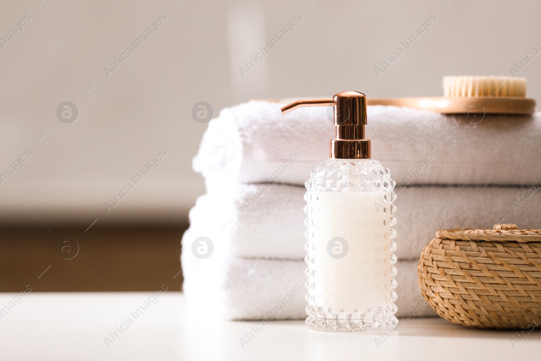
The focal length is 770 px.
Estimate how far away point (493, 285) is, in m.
0.56
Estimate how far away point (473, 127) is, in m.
0.65
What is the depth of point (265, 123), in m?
0.62
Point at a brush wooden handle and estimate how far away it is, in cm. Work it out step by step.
Pixel: (462, 104)
Edges: (366, 99), (535, 106)
Size in the image = √((535 − 366)² + (106 − 99)²) = 169 px
Actual size ≈ 14.2 cm
Distance from the camera = focal length × actual size / size in the image = 770 × 14.2 / 169 = 64.7 cm
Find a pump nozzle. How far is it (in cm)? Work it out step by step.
Pixel: (344, 122)
Edges: (326, 99), (369, 157)
Size in the image = √((369 − 326)² + (157 − 99)²) = 72 px
Actual size ≈ 5.4 cm
Distance from the camera = focal length × actual size / size in the image = 770 × 5.4 / 72 = 57.8 cm
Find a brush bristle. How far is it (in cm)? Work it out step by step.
Pixel: (483, 86)
Edges: (443, 86), (525, 86)
Size in the image = 525 − 443 = 82 px
Actual size ≈ 7.0 cm
Distance from the camera = focal length × actual size / size in the image = 770 × 7.0 / 82 = 65.7 cm
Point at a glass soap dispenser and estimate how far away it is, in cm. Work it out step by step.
Pixel: (349, 229)
Edges: (345, 92), (354, 331)
Size in the image = √((354 − 345)² + (331 − 92)²) = 239 px
Actual size ≈ 17.8 cm
Distance from the camera = focal length × actual size / size in the image = 770 × 17.8 / 239 = 57.3 cm
